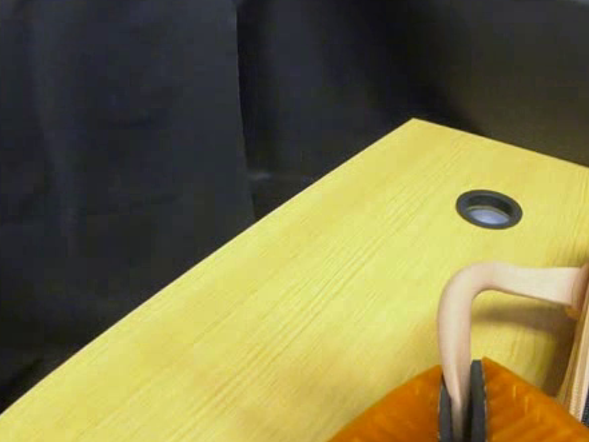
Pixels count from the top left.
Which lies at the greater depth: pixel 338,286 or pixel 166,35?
pixel 166,35
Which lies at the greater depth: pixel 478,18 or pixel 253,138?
pixel 253,138
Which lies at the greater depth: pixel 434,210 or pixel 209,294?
pixel 434,210
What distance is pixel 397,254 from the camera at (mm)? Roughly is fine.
about 262 mm
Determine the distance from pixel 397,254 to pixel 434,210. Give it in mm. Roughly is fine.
about 58 mm
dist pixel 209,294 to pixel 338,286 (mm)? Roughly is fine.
about 79 mm
